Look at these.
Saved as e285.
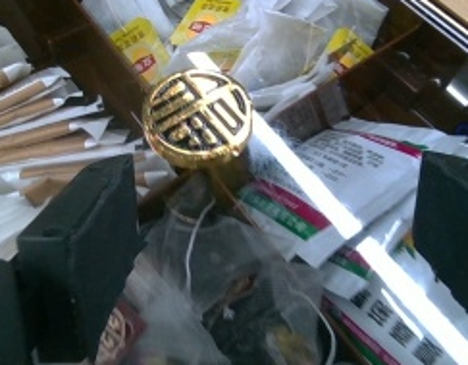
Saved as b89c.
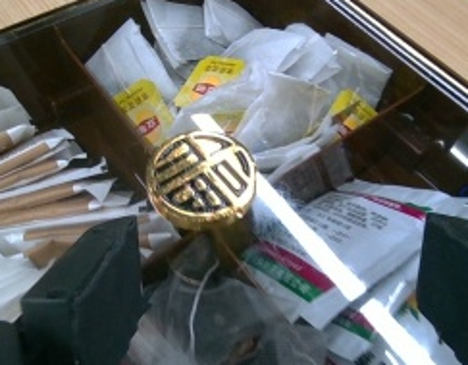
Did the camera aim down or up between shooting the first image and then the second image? Up
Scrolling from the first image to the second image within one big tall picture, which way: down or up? Up
